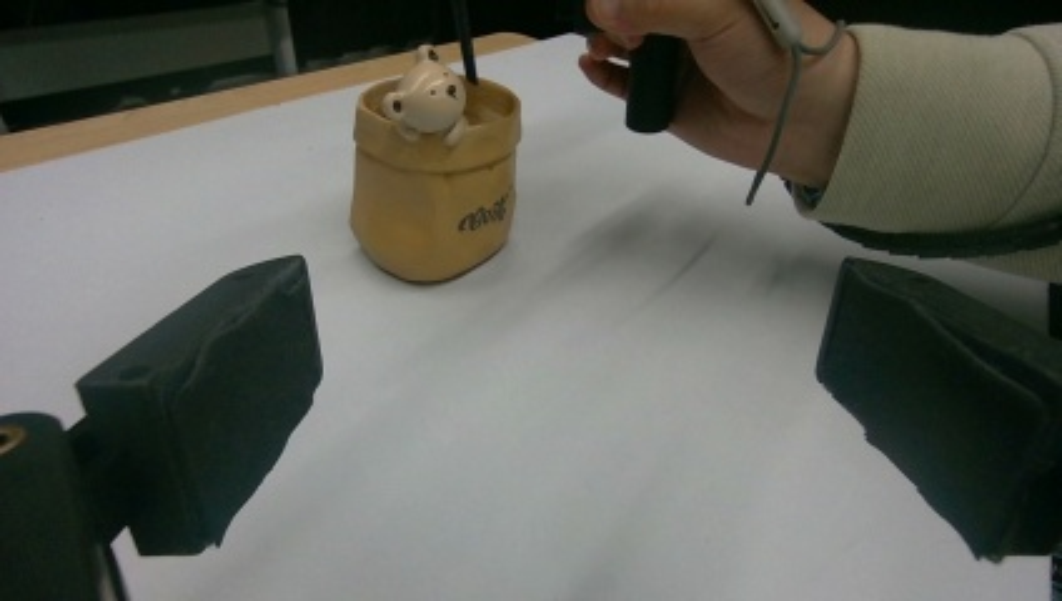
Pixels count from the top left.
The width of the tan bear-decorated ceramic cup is 0.075 m.
